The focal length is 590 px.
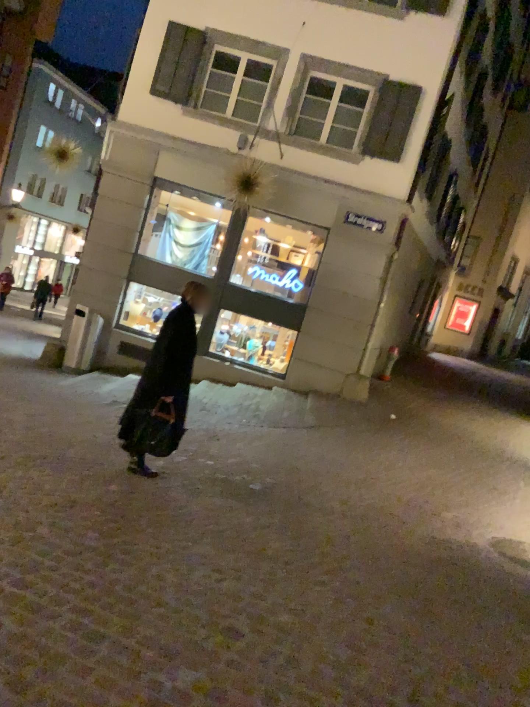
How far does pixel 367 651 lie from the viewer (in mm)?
2666

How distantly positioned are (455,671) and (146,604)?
145cm

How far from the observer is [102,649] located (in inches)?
87.9

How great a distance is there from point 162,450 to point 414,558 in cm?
198

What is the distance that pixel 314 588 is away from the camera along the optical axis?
319 centimetres

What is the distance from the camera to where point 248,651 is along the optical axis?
2.44 meters

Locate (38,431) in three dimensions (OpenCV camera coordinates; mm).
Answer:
(-1887, 711, 4930)

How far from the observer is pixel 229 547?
3.49 m

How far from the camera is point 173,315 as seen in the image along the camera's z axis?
14.4 ft

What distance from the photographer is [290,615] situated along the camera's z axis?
9.26 feet

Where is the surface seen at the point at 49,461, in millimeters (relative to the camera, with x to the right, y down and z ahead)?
(-1567, 843, 4305)

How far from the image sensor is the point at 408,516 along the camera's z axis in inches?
193

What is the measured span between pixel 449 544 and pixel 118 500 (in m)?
2.50

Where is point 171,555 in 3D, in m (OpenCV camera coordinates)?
(-0.50, 1.13, 3.19)

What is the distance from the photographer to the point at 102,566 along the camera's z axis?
2.89m
